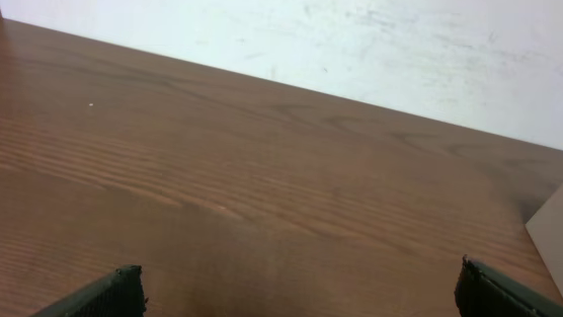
Input: Do you think the pale wall at [374, 31] or pixel [194, 213] is closer to the camera?
Output: pixel [194, 213]
Input: Please tell me the depth of pixel [332, 93] as seen from the camera. I need it in inches. Roughly is fine.
Output: 24 inches
Input: Would pixel [357, 21] be farther from the viewpoint than pixel [350, 195]? Reply YES or NO.
Output: YES
Input: What's the depth to pixel [545, 78], in inches? Roughly is fine.
Output: 21 inches
Input: At what distance from the camera does pixel [501, 153] appear, in inches? Roughly is fine.
Output: 22 inches
Input: What's the spatial distance between pixel [545, 78] and pixel [357, 21], in inches? Roughly is fine.
Output: 13 inches
